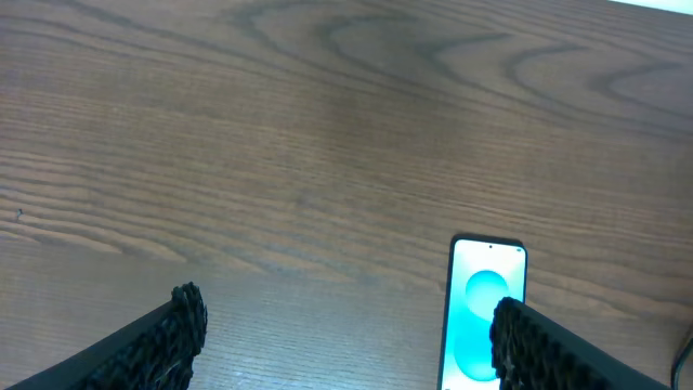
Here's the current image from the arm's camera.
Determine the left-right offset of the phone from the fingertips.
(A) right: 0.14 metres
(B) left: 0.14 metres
(A) right: 0.14 metres
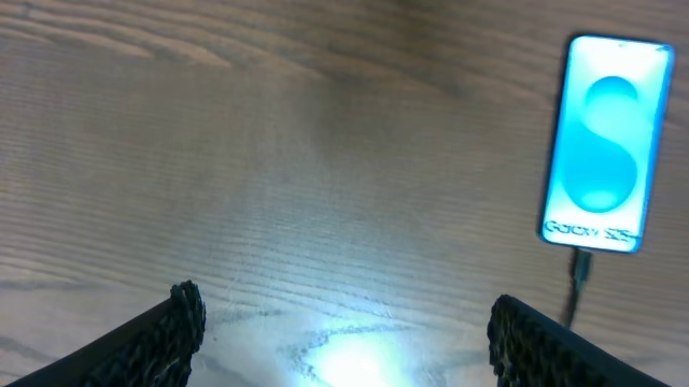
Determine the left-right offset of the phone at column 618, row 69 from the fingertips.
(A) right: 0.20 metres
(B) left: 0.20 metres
(A) right: 0.20 metres
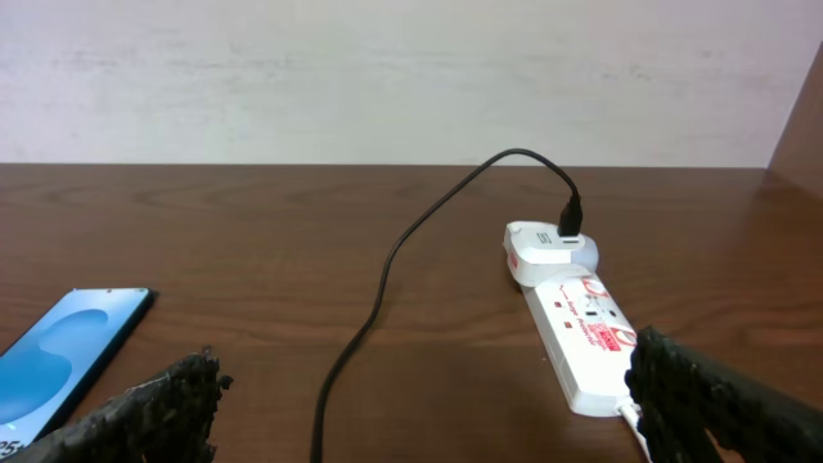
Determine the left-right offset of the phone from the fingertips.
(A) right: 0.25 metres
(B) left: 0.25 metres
(B) left: 0.25 metres
